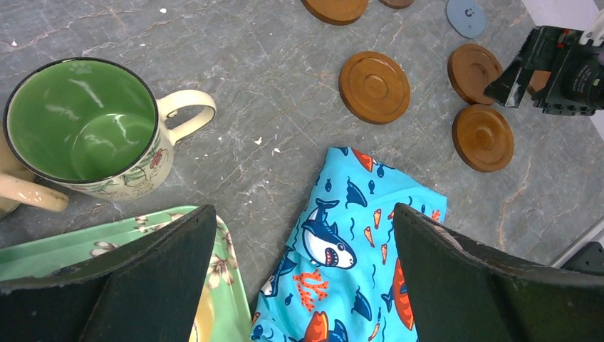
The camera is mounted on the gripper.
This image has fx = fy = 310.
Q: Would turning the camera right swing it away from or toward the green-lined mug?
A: away from
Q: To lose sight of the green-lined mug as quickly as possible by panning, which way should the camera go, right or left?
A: right
